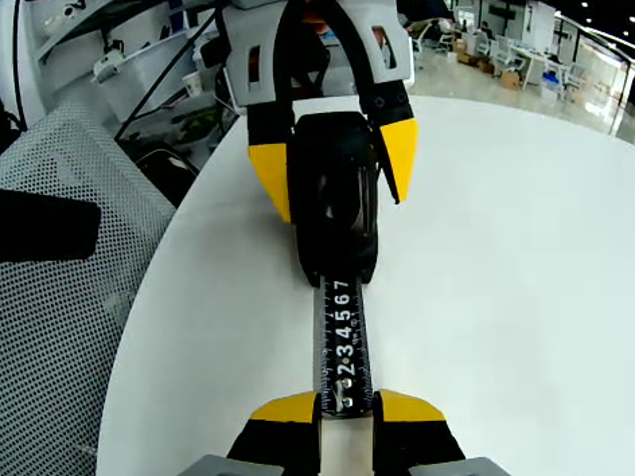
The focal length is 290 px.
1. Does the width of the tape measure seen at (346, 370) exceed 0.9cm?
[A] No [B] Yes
B
